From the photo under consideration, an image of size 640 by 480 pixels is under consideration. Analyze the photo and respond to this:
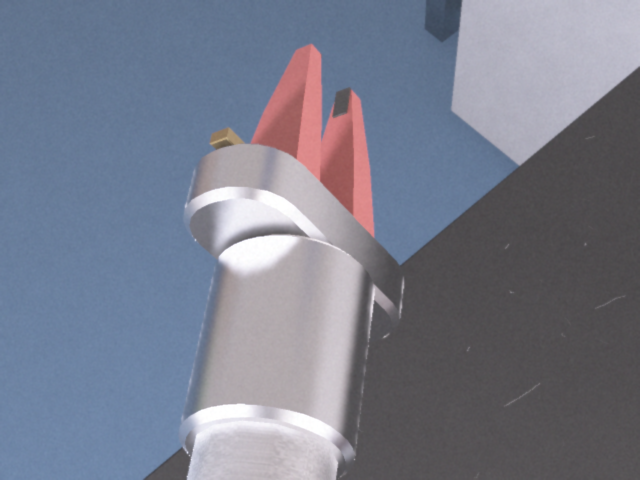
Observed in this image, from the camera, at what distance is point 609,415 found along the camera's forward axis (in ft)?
2.432

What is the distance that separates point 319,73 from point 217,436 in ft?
0.594

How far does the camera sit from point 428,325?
2.551 feet

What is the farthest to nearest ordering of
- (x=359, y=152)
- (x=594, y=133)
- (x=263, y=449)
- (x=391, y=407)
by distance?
1. (x=594, y=133)
2. (x=391, y=407)
3. (x=359, y=152)
4. (x=263, y=449)

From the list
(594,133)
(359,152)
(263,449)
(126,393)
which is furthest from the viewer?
(126,393)

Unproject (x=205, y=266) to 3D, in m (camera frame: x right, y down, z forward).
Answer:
(-0.167, 0.039, 1.738)

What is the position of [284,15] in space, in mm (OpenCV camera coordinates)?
(-59, -373, 1979)

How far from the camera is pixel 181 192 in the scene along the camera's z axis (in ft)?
5.923

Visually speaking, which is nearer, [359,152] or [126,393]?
[359,152]

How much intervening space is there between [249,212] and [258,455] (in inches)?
3.65

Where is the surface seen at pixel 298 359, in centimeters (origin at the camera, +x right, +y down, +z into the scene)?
(-0.8, 4.2, 41.6)

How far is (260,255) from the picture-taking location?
0.443m

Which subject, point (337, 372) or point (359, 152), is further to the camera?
point (359, 152)

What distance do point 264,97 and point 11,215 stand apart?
433mm

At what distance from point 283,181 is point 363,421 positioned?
33.5cm

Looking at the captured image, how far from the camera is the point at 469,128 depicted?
184.8 centimetres

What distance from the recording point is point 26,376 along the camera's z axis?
165.7 cm

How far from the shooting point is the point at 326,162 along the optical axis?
1.723 ft

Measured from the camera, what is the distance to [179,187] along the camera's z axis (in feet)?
5.939

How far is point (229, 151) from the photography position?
0.448m

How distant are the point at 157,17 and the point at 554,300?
1.340 meters

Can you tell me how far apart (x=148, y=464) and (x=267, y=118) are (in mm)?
1158
